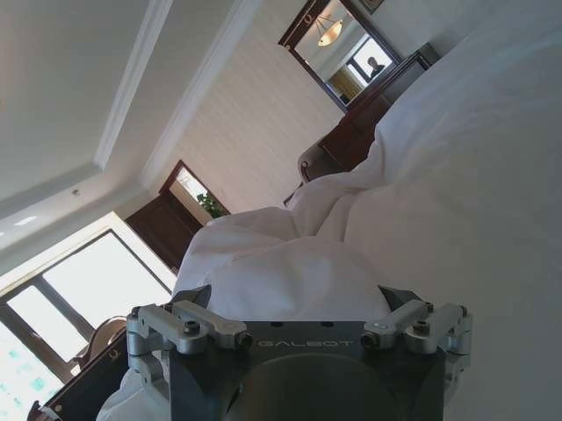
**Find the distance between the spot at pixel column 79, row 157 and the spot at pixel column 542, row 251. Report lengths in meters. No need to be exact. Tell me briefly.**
Somewhere around 4.3 m.

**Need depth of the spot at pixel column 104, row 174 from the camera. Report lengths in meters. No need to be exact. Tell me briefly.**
4.4 m or so.

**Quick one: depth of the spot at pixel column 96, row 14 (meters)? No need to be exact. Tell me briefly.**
Roughly 2.4 m from the viewpoint.

